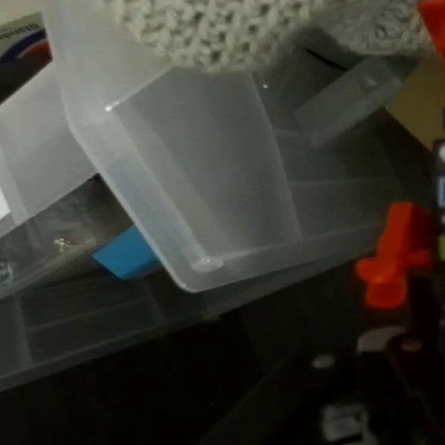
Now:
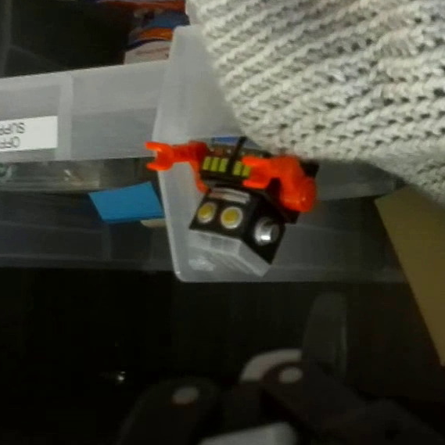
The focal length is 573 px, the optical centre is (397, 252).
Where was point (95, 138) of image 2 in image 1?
[42, 179]
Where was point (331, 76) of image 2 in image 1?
out of view
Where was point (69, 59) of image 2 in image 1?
hidden
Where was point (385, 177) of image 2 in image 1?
[384, 76]
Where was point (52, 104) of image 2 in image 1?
out of view
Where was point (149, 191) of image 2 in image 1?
hidden
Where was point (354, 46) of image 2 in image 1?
out of view
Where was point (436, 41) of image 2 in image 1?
out of view
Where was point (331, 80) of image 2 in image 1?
out of view
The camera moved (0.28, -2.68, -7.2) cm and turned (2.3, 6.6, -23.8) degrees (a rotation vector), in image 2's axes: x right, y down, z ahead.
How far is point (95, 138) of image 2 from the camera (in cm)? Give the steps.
Same point in image 1: (42, 179)
Lens distortion: small
With the camera's turn undone = (42, 179) rotated by (-2.3, -6.6, 23.8) degrees = (11, 37)
Shift in y = 37 − 138 = -101 px
Pixels from centre = 37 − 252 = -215 px
Depth = (focal length × move down − pixels from centre × move ahead) ÷ shift = (573 × (-2.68) − (-215) × (-7.2)) ÷ (-101) = (-1535.64 − 1548) ÷ (-101) = -3083.64 ÷ (-101) = 30.5 cm
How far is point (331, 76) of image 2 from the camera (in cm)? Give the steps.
Same point in image 1: out of view, so can't triangulate
Depth by eye ≈ 20.0 cm
